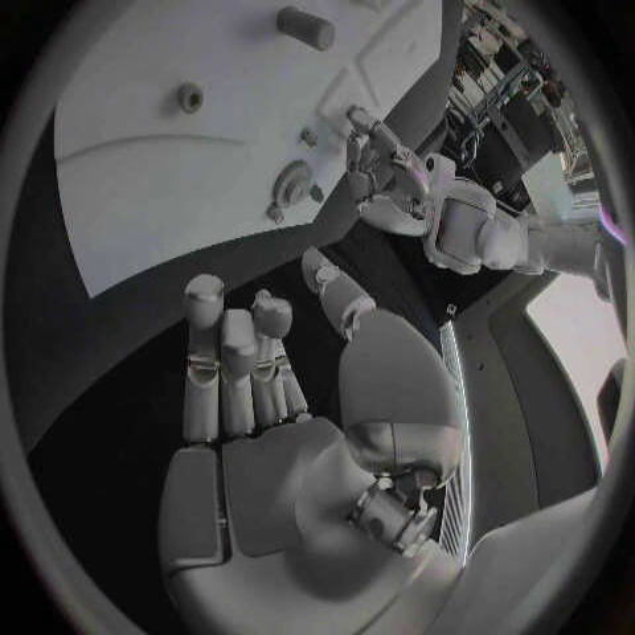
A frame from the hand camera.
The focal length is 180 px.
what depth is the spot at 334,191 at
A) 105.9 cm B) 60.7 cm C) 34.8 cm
C) 34.8 cm
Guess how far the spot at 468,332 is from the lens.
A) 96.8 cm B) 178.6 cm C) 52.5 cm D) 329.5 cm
B) 178.6 cm
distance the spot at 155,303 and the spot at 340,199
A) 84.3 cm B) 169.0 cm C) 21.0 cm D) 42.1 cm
D) 42.1 cm
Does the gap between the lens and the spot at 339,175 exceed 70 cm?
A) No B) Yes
A) No
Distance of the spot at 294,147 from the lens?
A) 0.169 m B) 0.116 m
A) 0.169 m
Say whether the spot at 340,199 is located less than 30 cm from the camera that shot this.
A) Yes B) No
B) No
